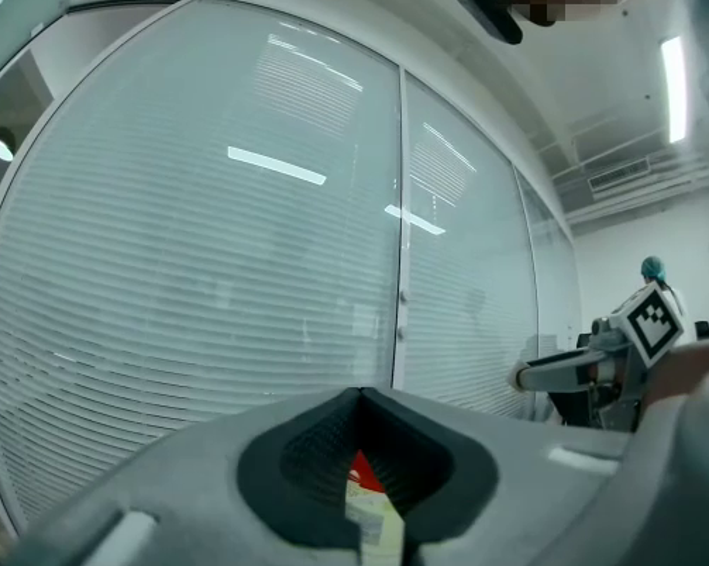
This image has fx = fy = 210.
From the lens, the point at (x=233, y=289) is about 37.5cm away.
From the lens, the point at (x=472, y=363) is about 65.0cm away.
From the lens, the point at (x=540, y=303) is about 106.7cm away.
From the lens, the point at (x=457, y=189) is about 77.8cm away.
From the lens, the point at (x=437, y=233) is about 66.0cm away.
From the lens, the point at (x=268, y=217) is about 42.7cm away.
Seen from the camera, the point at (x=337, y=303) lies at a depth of 46.8cm.
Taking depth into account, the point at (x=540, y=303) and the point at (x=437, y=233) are 102.3cm apart.
